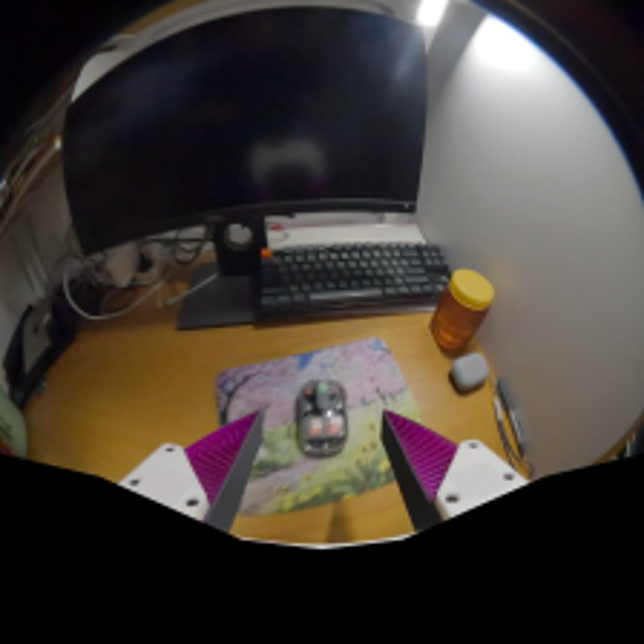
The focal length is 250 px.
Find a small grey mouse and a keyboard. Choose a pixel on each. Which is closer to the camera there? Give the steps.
Small grey mouse: pixel (320, 406), depth ≈ 28.4 cm
Keyboard: pixel (297, 283), depth ≈ 40.0 cm
Comparison: 28.4 < 40.0
Closer: small grey mouse
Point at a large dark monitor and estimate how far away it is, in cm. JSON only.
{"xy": [242, 116], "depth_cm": 20.4}
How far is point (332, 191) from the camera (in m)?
0.292
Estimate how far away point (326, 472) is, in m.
0.262
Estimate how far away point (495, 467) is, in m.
0.071
